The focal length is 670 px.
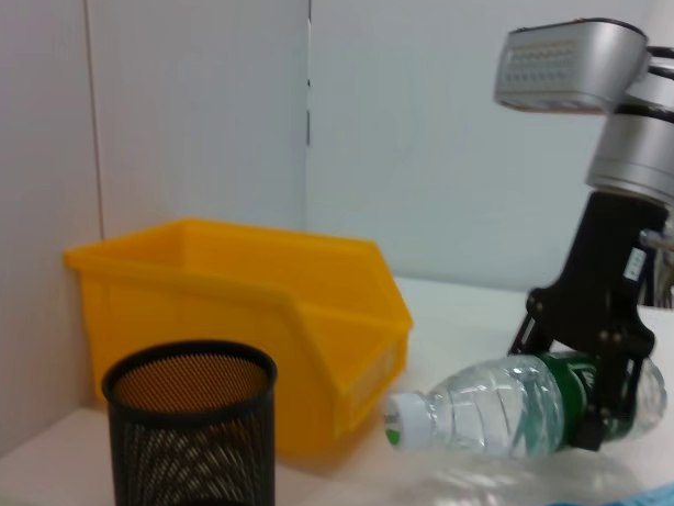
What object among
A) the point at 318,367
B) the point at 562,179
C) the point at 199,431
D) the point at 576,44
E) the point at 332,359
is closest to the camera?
the point at 199,431

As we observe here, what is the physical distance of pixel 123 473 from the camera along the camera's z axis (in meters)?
0.308

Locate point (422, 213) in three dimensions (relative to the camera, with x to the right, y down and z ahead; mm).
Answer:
(106, -49, 834)

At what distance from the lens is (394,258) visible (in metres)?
0.863

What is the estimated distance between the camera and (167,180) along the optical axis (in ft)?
1.868

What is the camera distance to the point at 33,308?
444mm

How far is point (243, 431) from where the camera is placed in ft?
0.991

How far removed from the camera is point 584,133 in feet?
2.461

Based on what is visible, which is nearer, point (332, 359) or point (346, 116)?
point (332, 359)

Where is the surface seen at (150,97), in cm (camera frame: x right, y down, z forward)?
(-14.9, -12.5, 53.5)

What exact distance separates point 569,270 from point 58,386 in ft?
1.158

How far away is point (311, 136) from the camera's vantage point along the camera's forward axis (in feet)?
2.788

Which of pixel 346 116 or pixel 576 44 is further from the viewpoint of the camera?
pixel 346 116

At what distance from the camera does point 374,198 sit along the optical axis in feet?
2.782

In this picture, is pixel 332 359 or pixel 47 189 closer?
pixel 47 189

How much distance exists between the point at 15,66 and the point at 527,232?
58.1 centimetres

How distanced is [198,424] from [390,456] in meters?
0.193

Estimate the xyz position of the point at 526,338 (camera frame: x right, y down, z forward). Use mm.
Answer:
(117, 53, 417)

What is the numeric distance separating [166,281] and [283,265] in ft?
0.420

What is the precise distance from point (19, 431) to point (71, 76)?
24.1cm

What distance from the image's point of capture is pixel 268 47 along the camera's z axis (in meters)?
0.716

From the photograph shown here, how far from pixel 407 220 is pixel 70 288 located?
1.530 ft

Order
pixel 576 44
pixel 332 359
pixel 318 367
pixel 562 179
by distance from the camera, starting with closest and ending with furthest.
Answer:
pixel 576 44 → pixel 318 367 → pixel 332 359 → pixel 562 179
